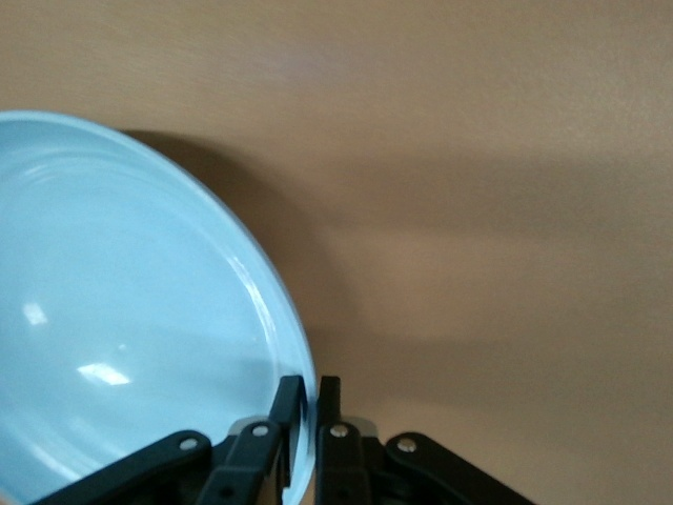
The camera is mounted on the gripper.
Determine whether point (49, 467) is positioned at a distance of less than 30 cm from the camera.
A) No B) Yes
B)
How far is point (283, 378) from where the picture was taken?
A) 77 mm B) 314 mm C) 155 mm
C)
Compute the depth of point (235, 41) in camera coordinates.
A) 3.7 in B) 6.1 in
B)
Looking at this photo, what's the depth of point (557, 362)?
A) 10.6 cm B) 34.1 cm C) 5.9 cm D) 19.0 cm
D)
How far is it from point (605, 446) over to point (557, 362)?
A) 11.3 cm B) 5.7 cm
B)
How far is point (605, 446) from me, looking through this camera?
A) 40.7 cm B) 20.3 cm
B)
